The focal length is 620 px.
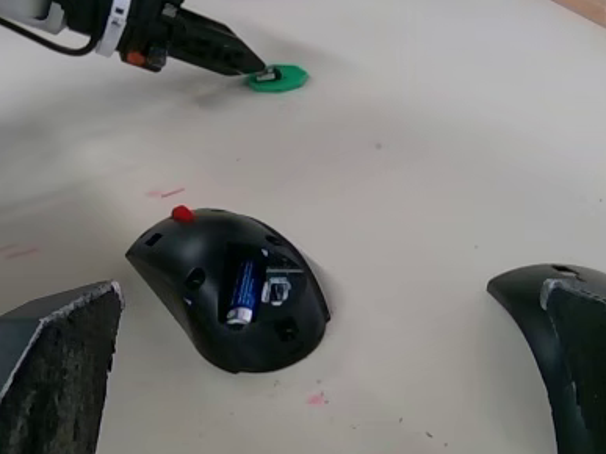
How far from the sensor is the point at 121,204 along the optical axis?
0.353 m

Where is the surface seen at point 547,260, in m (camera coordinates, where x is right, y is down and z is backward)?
(0.114, 0.016, -0.295)

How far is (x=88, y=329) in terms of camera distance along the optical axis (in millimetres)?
83

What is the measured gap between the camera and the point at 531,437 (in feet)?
0.703

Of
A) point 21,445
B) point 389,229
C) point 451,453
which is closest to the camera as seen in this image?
point 21,445

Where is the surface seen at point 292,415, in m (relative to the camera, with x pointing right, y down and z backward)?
(-0.004, 0.070, -0.226)

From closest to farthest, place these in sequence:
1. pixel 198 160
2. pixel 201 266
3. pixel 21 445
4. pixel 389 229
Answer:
pixel 21 445
pixel 201 266
pixel 389 229
pixel 198 160

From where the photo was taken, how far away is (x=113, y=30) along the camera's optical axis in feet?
1.352

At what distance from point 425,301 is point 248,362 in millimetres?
86

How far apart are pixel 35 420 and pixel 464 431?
182 mm

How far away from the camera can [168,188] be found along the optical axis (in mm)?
366

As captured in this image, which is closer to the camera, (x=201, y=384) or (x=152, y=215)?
(x=201, y=384)

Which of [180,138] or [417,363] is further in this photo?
[180,138]

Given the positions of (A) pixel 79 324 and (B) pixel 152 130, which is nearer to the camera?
(A) pixel 79 324

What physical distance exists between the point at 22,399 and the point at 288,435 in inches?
6.58

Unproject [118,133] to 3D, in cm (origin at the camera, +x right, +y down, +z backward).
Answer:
(-12.8, -6.4, -42.7)

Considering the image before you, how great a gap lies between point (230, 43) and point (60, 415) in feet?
1.367

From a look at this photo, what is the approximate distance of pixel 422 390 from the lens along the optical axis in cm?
23.3

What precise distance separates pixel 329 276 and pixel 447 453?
10.6cm

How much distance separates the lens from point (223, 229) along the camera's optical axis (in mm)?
276

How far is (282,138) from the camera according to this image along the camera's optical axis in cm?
41.1

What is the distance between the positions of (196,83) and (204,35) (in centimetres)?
5.9

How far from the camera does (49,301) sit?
0.079m
